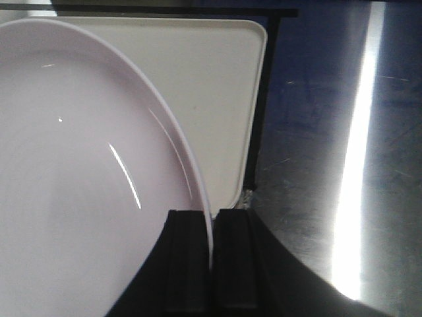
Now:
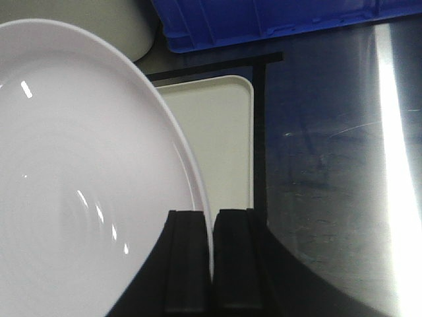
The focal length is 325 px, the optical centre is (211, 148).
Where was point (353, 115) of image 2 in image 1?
[352, 75]
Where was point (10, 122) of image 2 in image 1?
out of view
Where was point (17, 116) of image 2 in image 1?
out of view
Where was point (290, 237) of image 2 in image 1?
[277, 166]
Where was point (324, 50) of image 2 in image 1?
[336, 15]
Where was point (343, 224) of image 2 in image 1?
[325, 162]
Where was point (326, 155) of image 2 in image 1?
[321, 105]
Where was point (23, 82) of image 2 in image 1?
out of view
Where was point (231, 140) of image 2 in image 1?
[237, 79]
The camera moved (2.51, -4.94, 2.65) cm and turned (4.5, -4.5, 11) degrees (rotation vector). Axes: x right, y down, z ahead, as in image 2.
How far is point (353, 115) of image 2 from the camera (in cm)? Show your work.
In image 1: (352, 75)
Lens distortion: small
Without the rotation = (352, 75) rotated by (-4.5, 4.5, -11) degrees = (366, 71)
Shift in y = 71 - 115 = -44 px
Pixels from centre = 71 - 148 = -77 px
Depth = (focal length × move down - pixels from centre × move ahead) / shift = (325 × (-4.94) - (-77) × 2.65) / (-44) = (-1605.5 - (-204.05)) / (-44) = -1401.45 / (-44) = 31.9 cm
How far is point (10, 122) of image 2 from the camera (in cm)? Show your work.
In image 1: out of view, so can't triangulate
Depth ≈ 17.4 cm
